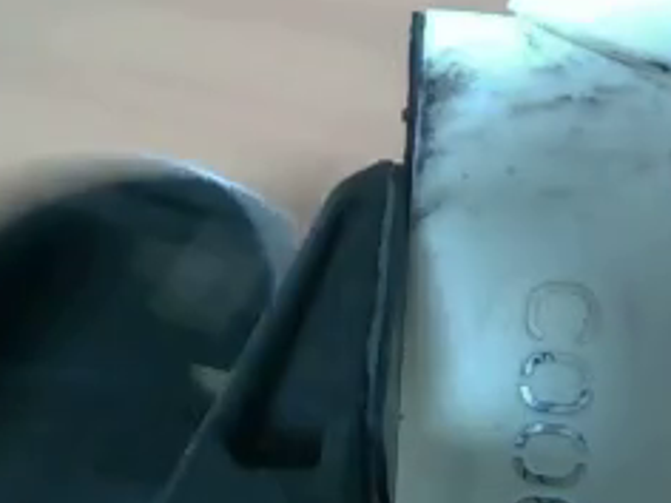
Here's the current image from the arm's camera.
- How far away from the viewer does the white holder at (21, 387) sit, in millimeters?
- about 321 mm
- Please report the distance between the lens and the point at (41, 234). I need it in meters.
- about 0.343 m
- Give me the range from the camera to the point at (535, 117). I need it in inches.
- about 5.3 in
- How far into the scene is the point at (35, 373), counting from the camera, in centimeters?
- about 32.2 cm
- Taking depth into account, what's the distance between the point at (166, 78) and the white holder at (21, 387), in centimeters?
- about 44.2 cm
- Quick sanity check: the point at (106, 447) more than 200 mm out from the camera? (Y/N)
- Y
